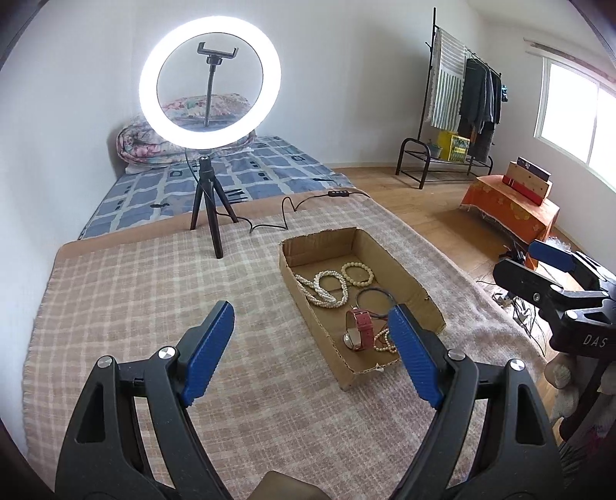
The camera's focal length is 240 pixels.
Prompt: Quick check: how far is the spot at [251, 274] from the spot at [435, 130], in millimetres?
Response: ~2286 millimetres

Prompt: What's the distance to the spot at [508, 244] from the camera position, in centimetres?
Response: ~120.5 centimetres

